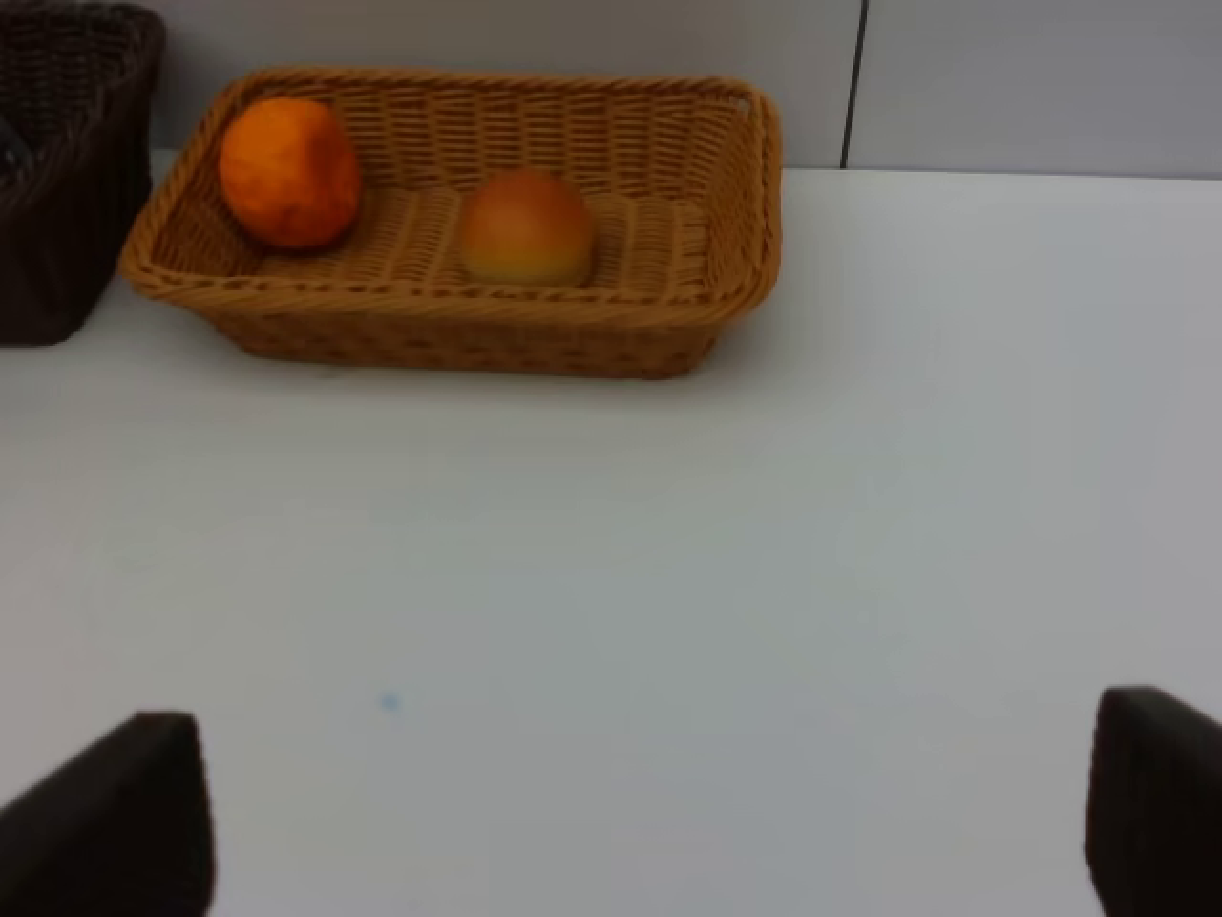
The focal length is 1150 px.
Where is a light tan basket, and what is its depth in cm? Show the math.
Pixel: (442, 325)
Edges: (141, 213), (779, 231)
Apparent size = √((779 − 141)² + (231 − 213)²) = 638 px
Physical size ≈ 29.4 cm
Distance = focal length × physical size ÷ apparent size = 1150 × 29.4 ÷ 638 = 53.0 cm
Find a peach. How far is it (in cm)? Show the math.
Pixel: (526, 228)
Edges: (460, 221), (599, 232)
Apparent size = √((599 − 460)² + (232 − 221)²) = 139 px
Physical size ≈ 6.8 cm
Distance = focal length × physical size ÷ apparent size = 1150 × 6.8 ÷ 139 = 56.3 cm
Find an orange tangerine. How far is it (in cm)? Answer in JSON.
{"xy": [289, 172], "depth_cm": 56.4}
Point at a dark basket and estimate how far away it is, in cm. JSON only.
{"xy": [58, 172], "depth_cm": 52.1}
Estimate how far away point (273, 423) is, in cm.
53.5
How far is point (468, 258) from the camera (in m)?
0.56
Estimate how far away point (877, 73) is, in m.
0.61
